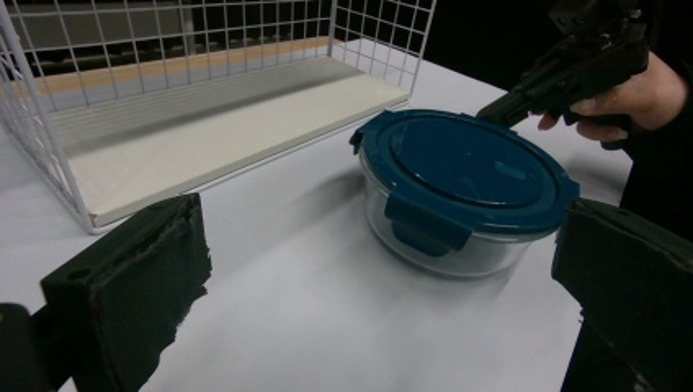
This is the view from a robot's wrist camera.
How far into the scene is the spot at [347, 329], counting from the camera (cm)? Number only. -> 20.6
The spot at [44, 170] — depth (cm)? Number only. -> 26.5
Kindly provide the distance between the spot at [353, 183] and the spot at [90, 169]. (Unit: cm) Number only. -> 20.7
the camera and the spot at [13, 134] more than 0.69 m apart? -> No
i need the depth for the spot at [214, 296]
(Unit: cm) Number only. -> 21.0
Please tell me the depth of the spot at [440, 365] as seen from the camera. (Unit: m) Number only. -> 0.197
